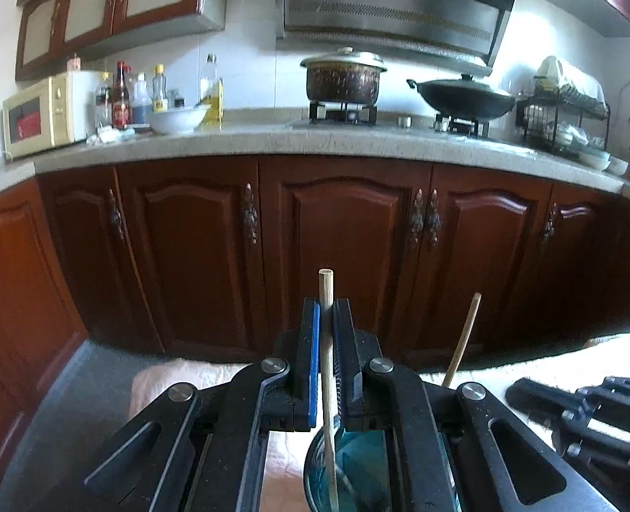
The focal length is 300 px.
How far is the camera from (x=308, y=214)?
0.680 meters

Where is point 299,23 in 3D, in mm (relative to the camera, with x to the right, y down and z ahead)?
(-62, -821, 824)

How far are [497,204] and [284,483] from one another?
739mm

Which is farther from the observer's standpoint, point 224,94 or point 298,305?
point 224,94

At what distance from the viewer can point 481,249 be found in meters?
0.714

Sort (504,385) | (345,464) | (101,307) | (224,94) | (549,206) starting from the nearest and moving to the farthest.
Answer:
1. (345,464)
2. (504,385)
3. (549,206)
4. (101,307)
5. (224,94)

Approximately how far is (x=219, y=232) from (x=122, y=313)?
50.7 centimetres

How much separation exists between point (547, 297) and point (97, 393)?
5.255 ft

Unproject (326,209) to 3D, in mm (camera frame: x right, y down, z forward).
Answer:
(26, -105, 674)

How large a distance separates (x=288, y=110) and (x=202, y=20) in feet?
1.591

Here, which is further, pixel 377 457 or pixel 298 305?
pixel 298 305

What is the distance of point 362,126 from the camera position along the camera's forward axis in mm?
716

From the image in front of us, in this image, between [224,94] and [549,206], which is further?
[224,94]

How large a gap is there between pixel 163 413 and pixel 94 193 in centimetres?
83.9

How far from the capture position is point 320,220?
0.687m

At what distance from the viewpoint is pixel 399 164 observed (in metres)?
0.617

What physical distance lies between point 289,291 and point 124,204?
503mm

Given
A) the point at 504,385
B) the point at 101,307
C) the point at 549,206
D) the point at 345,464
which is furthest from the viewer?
the point at 101,307

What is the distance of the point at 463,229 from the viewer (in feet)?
2.252

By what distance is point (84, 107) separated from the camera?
2.450 ft

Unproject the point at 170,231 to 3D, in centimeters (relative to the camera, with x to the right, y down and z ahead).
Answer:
(-37.2, -5.8, 70.5)

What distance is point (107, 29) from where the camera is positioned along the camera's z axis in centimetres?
61.4

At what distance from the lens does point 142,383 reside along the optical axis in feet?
1.059
